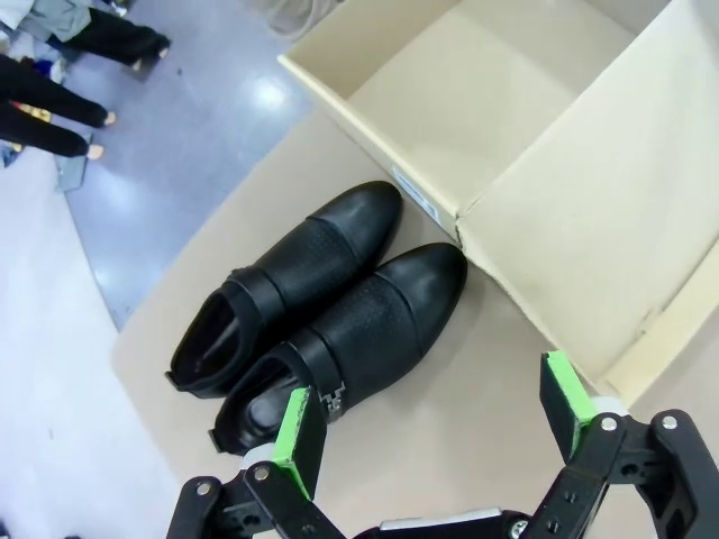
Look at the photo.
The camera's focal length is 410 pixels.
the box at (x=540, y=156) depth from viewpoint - 0.243 m
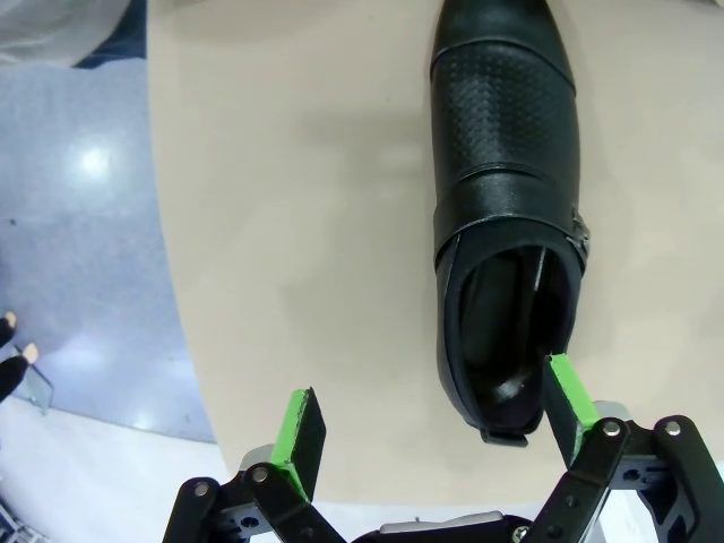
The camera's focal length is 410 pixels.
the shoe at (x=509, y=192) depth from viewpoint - 0.166 m
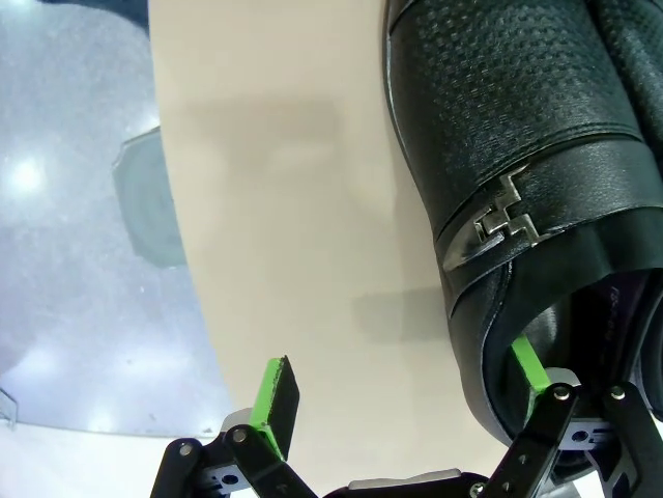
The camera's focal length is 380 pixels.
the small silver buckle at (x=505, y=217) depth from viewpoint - 0.105 m
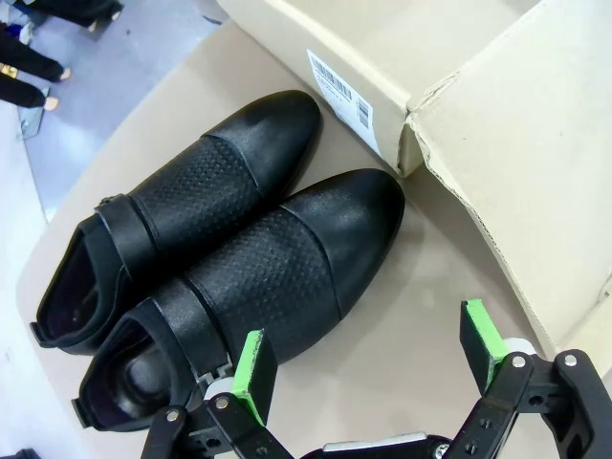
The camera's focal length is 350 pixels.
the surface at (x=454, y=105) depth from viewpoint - 0.122 m
